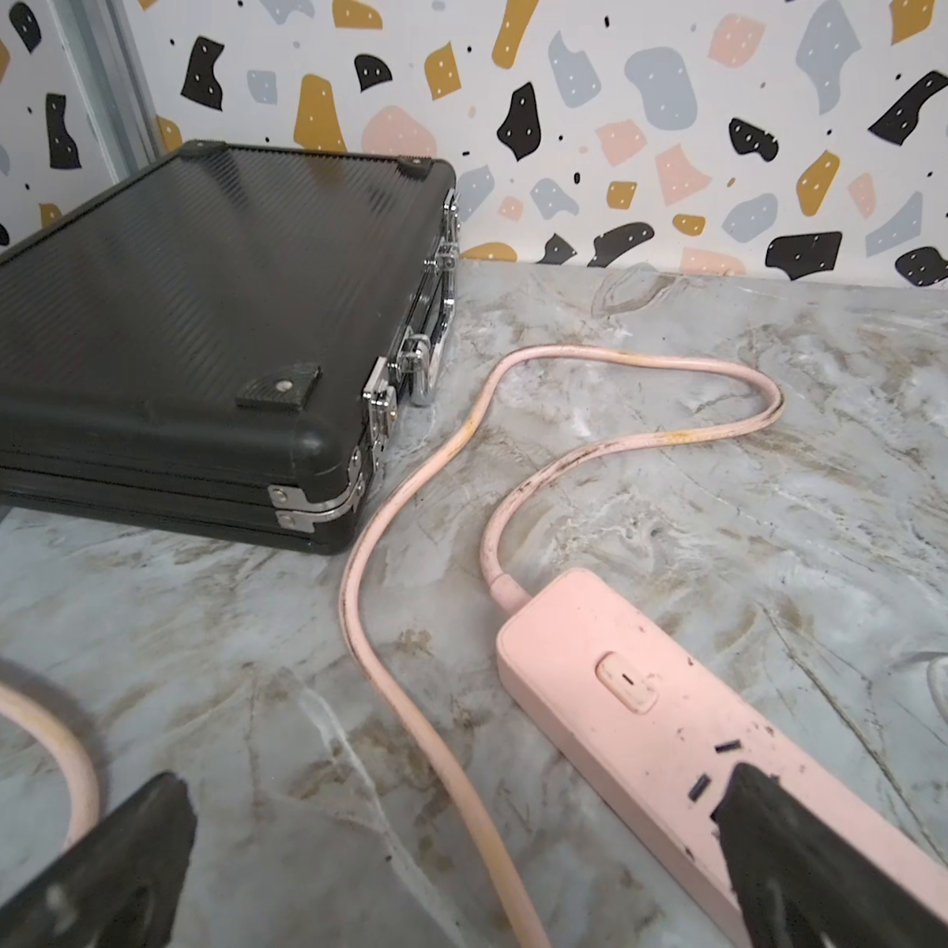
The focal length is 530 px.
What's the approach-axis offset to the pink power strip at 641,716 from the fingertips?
4.6 cm forward.
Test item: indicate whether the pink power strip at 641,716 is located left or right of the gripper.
My answer: right.
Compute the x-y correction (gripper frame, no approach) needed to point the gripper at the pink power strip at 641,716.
Shift 5.3 cm right and 3.4 cm down.
